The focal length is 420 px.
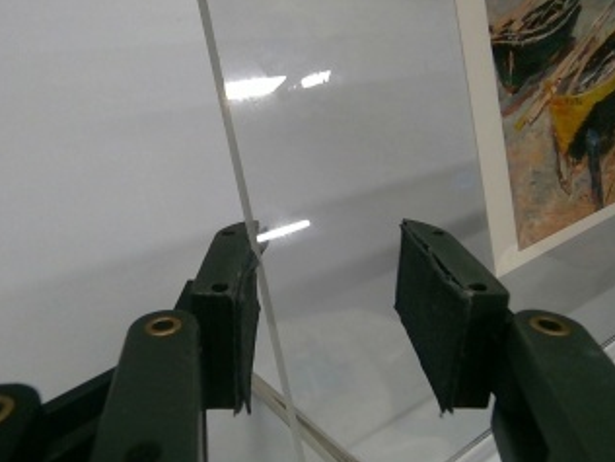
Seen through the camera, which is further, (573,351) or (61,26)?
(61,26)

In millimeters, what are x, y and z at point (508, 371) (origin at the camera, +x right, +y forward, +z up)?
(34, 72, -23)

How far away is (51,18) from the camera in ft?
1.044

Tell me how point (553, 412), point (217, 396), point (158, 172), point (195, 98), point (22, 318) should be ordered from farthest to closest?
point (195, 98) → point (158, 172) → point (22, 318) → point (217, 396) → point (553, 412)

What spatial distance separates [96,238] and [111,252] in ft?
0.037

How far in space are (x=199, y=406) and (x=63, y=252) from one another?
0.527 feet

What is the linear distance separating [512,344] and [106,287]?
160mm

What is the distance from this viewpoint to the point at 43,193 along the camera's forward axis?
20.3cm

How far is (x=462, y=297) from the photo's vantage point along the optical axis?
0.249ft

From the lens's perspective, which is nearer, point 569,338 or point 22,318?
point 569,338

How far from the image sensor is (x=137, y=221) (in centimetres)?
20.4

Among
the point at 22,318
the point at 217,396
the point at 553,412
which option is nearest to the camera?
the point at 553,412

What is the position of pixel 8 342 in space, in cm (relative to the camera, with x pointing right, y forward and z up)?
(-11.2, 15.2, -4.2)

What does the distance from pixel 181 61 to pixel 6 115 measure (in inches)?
5.10

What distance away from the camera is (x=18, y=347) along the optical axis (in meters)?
0.151

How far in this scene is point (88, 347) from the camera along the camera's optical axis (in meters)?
0.157

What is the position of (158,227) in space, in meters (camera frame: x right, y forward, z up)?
(-0.074, 0.205, 0.002)

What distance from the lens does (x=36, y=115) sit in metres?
0.240

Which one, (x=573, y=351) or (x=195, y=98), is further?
(x=195, y=98)

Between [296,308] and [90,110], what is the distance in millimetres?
180

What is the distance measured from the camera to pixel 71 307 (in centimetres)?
16.7

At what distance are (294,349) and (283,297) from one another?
0.027 meters

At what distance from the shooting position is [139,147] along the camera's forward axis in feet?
0.791
